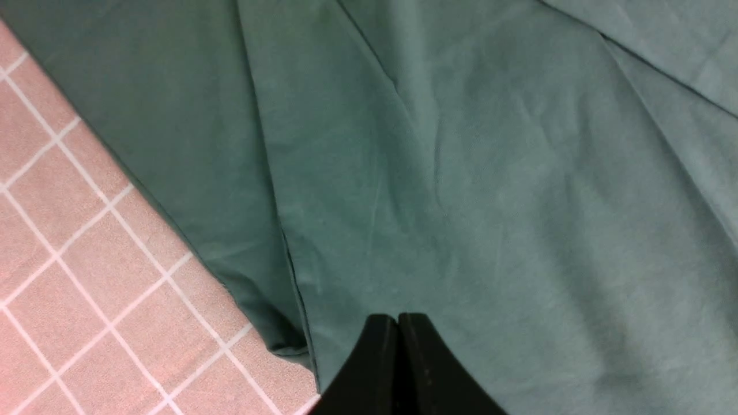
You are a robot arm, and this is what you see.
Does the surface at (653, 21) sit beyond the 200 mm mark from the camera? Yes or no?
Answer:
yes
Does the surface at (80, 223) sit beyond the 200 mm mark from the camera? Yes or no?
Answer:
yes
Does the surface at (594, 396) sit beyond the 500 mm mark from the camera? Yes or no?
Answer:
no
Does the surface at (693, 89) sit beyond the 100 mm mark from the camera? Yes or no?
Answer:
yes
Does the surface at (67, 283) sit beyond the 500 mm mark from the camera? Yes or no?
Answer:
no
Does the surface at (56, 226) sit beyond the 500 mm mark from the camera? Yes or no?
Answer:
no
